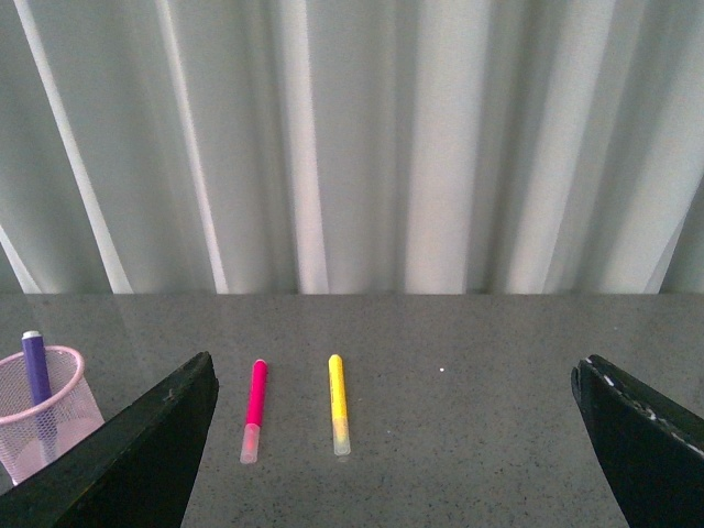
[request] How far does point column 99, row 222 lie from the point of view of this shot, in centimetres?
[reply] Depth: 60.8 cm.
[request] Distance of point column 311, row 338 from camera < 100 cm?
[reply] Yes
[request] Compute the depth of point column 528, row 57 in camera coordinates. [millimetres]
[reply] Roughly 534 mm.
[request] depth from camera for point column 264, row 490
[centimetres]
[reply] Depth: 39.0 cm.
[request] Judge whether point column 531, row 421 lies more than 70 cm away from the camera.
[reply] No
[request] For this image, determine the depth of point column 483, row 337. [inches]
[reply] Depth: 22.6 in.
